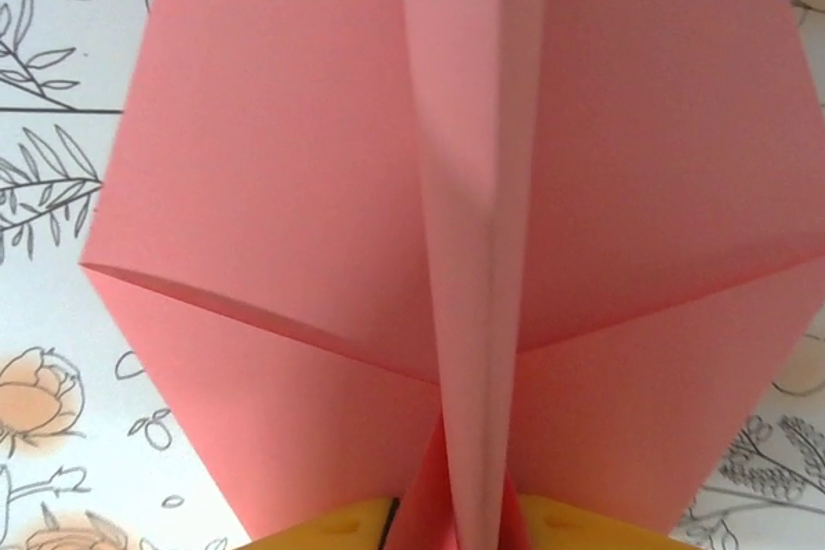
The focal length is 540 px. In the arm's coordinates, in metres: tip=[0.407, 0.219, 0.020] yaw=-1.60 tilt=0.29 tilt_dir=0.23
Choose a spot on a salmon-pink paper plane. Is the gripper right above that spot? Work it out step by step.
Salmon-pink paper plane: pixel (650, 191)
Where the gripper would land: (453, 520)
Offset right in the image ~ 0.031 m
Offset up in the image ~ 0.055 m
Image right, in the arm's axes = (cos(yaw), sin(yaw)) = (cos(-1.60), sin(-1.60)) = (-0.029, -1.000)
Image up, in the arm's axes = (-sin(yaw), cos(yaw)) = (1.000, -0.029)
Move = offset right * image right + offset up * image up = 0.031 * (-0.029, -1.000) + 0.055 * (1.000, -0.029) = (0.054, -0.033) m
New position = tip + move = (0.407, 0.219) + (0.054, -0.033) = (0.461, 0.186) m
Length of the move = sqrt(0.054**2 + (-0.033)**2) = 0.063 m
Lined up (within 0.02 m)? 0.063 >= 0.02, so no
